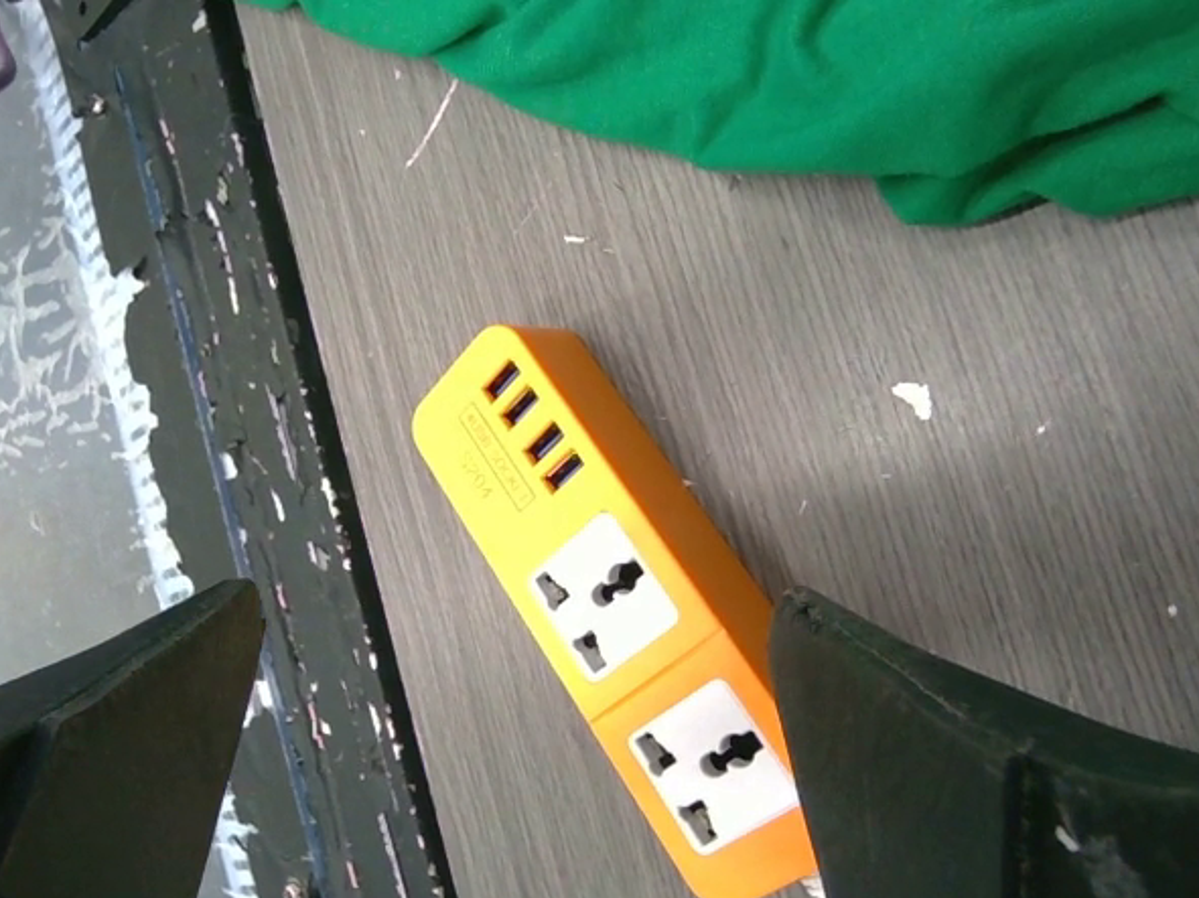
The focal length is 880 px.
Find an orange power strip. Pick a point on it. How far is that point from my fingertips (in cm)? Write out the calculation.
Where the fingertips would meet: pixel (507, 603), depth ≈ 14.9 cm
Orange power strip: pixel (640, 599), depth ≈ 21.8 cm
Forward = object depth − fingertip depth = 21.8 − 14.9 = 6.9 cm
Right of the fingertips ≈ 3.2 cm
Down from the fingertips ≈ 0.7 cm
Total distance = √(forward² + right² + down²) = √(6.9² + 3.2² + 0.7²) = 7.6 cm
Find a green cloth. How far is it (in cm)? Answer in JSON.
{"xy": [1112, 106], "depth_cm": 15.1}
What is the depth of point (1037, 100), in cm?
15.6
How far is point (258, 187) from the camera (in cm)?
33.9
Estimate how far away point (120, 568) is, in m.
0.41
